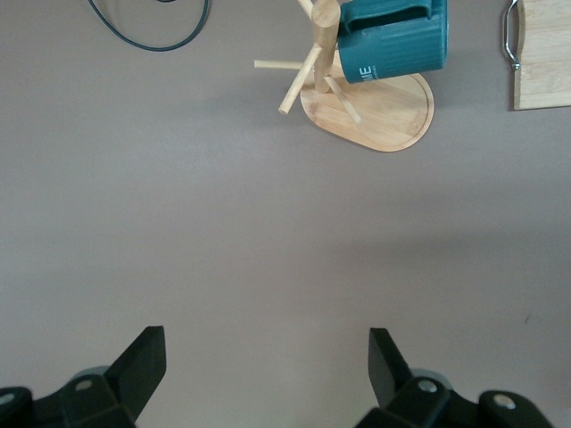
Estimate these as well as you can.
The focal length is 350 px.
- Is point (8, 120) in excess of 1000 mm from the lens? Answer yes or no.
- No
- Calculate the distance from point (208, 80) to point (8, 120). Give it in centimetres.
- Best guess: 37.5 cm.
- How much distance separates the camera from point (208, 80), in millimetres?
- Approximately 583 mm.
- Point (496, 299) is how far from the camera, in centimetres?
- Maybe 60.3 cm.
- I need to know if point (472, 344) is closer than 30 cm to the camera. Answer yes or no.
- No
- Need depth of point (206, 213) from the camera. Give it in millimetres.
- Around 618 mm.
